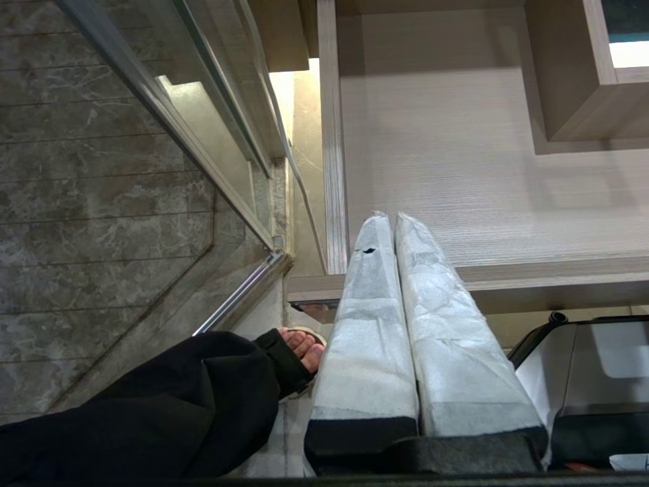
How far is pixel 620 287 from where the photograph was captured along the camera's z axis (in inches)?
10.77

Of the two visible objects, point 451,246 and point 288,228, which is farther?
point 288,228

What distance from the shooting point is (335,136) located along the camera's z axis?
36.6 cm

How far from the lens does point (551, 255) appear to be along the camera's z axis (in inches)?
16.94

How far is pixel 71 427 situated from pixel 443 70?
1.609 feet

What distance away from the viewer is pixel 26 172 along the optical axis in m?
0.740

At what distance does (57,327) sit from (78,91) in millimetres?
401

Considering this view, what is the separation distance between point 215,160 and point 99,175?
16.87 inches

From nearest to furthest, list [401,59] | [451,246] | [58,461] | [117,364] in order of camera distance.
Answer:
[58,461] < [451,246] < [401,59] < [117,364]

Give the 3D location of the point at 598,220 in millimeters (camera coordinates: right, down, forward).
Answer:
(284, -24, 437)

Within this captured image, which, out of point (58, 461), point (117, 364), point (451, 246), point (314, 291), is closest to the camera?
point (314, 291)

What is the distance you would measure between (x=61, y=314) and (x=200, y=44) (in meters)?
0.477

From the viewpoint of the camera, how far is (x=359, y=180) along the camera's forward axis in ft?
1.532

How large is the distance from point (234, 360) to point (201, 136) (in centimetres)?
29.3

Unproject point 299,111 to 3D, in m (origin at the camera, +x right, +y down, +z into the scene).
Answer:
(-0.042, -0.224, 0.747)

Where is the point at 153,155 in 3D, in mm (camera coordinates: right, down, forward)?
(-280, -144, 737)

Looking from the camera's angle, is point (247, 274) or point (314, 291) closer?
point (314, 291)

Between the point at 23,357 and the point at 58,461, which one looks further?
the point at 23,357

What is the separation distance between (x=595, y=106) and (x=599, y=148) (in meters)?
0.082

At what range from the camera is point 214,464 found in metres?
0.464

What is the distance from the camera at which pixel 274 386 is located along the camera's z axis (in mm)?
570

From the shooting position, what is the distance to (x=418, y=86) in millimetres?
487

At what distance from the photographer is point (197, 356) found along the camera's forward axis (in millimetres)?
544
